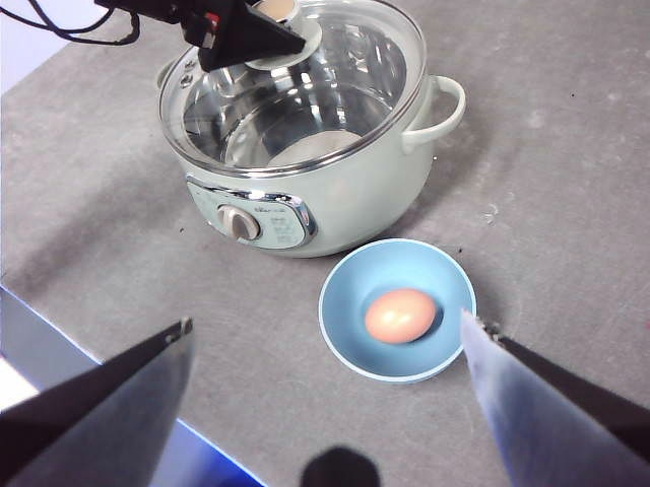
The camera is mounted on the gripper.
Operator: Compared with the spot at pixel <56, 150>, is the egg located at <398, 316> farther from the camera? Yes or no?
Robot: no
Operator: For this image, determine the depth of the blue bowl located at <345, 346>. Answer in a sentence.
Robot: The depth is 36.3 cm.
Operator: Tell me the distance from the viewpoint to the spot at pixel <553, 40>. Answer in a sentence.
Robot: The camera is 56.9 cm from the spot at pixel <553, 40>.
Operator: which is nearer, the steamer located at <345, 194> or the spot at pixel <461, 256>
Answer in a sentence.
Robot: I'd say the steamer located at <345, 194>.
